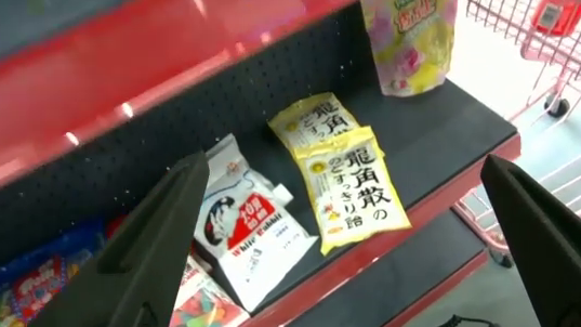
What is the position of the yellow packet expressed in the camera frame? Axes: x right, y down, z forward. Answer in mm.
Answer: (51, 21, 538)
